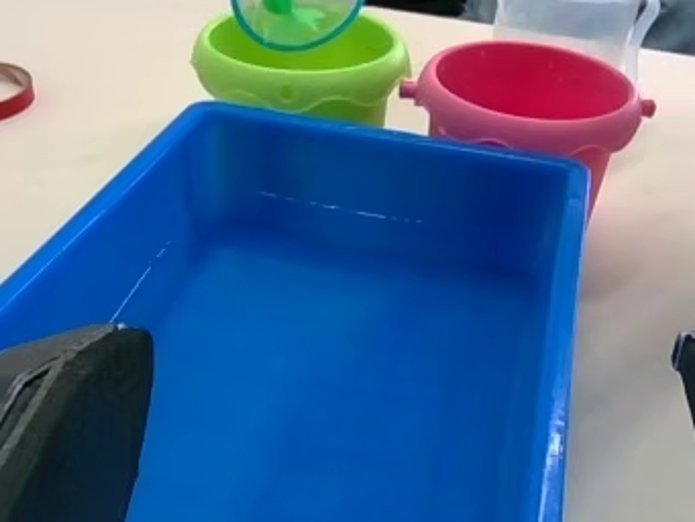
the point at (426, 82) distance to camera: 42.0 cm
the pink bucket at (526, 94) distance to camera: 48.0 cm
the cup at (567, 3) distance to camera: 47.6 cm
